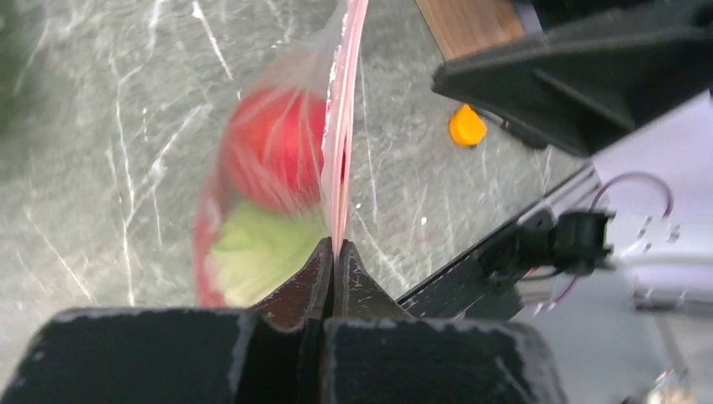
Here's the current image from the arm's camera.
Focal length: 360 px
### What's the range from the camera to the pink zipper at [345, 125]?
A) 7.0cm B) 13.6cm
B)

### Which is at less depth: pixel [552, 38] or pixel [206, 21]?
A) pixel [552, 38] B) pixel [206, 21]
A)

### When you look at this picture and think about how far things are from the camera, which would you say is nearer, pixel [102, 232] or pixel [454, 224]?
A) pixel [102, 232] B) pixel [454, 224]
A)

